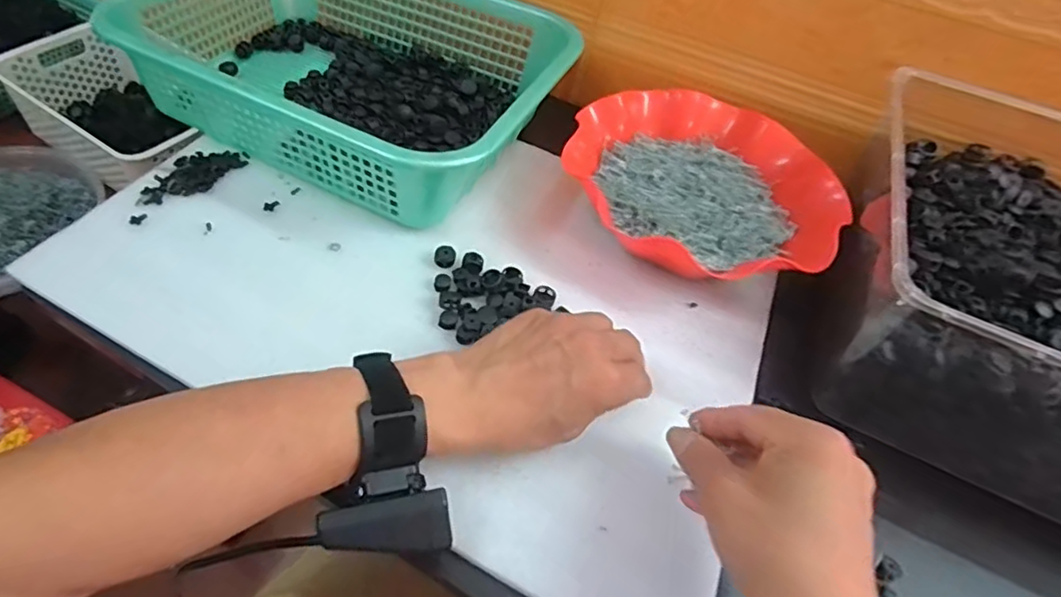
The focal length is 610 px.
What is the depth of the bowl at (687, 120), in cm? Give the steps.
Opposite edges: (567, 140), (839, 245)
Physical size ≈ 25.8 cm
Apparent size = √((839 - 567)² + (245 - 140)²) = 292 px
Distance = focal length × physical size / apparent size = 610 × 25.8 / 292 = 53.9 cm
